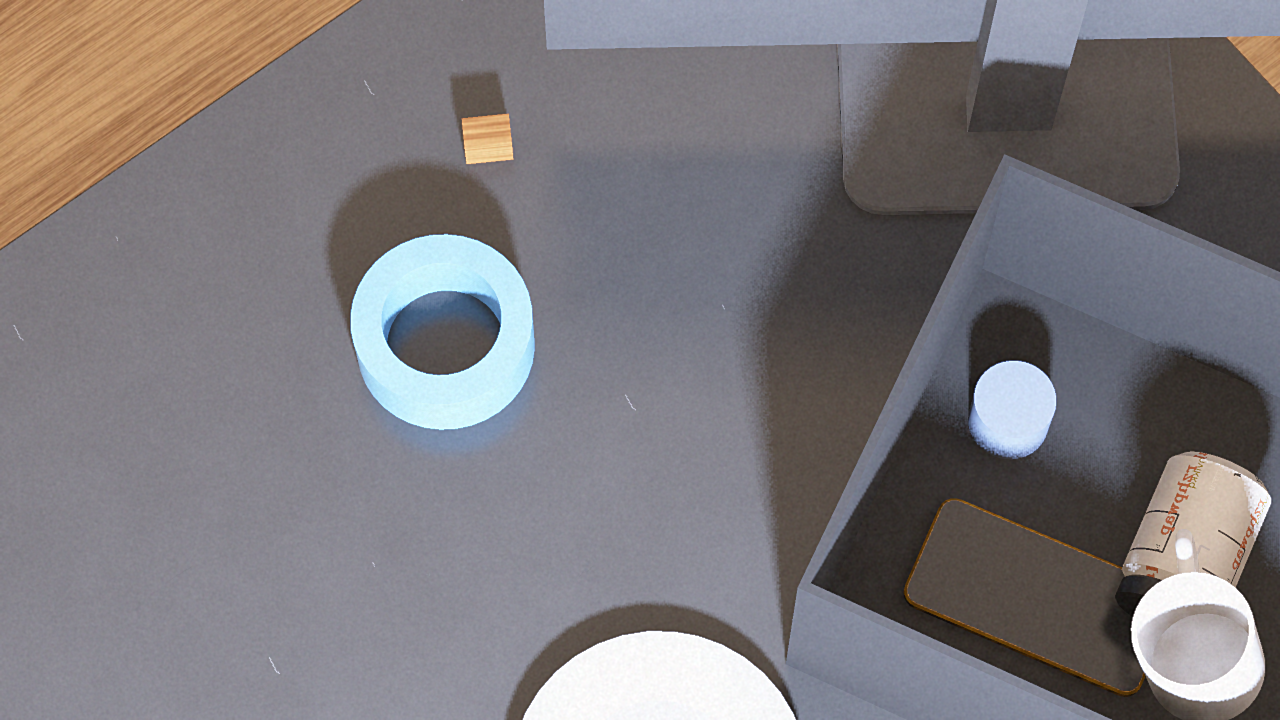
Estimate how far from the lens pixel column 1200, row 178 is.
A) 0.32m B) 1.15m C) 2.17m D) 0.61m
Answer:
C
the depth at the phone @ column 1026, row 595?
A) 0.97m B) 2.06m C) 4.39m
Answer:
B
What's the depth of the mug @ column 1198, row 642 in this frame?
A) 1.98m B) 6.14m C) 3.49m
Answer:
A
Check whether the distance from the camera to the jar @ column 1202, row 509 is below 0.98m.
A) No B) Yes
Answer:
A
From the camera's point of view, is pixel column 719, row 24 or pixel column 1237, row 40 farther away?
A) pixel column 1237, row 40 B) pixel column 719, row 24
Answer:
A
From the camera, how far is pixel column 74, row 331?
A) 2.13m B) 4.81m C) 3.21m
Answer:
A
